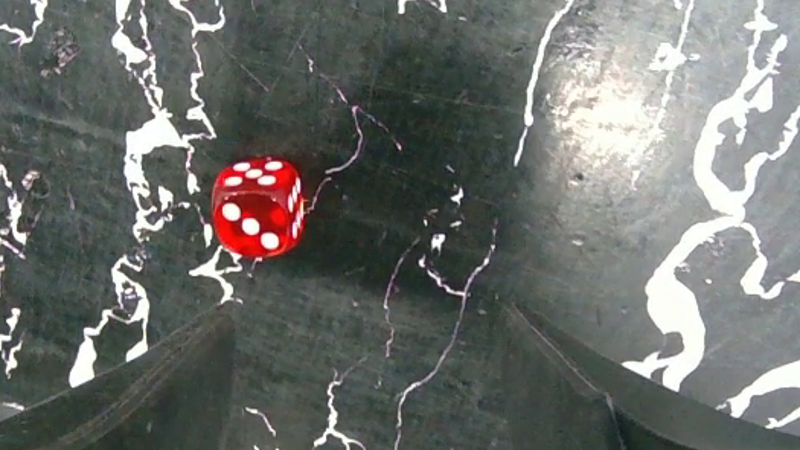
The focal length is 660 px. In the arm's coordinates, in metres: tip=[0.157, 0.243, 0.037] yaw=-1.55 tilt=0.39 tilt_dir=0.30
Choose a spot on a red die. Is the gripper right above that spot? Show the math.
Red die: pixel (259, 183)
Spot straight below the gripper: (354, 257)
Offset right in the picture ≈ -0.018 m
Offset up in the picture ≈ 0.025 m
Picture right, in the arm's axes = (cos(yaw), sin(yaw)) = (cos(-1.55), sin(-1.55)) = (0.021, -1.000)
Picture up, in the arm's axes = (-sin(yaw), cos(yaw)) = (1.000, 0.021)
Move = offset right · picture right + offset up · picture up = -0.018 · (0.021, -1.000) + 0.025 · (1.000, 0.021) = (0.025, 0.019) m
Target = tip + move = (0.157, 0.243) + (0.025, 0.019) = (0.182, 0.262) m
Length of the move = √(0.025² + 0.019²) = 0.031 m
Lined up (within 0.02 m)? 0.031 ≥ 0.02, so no
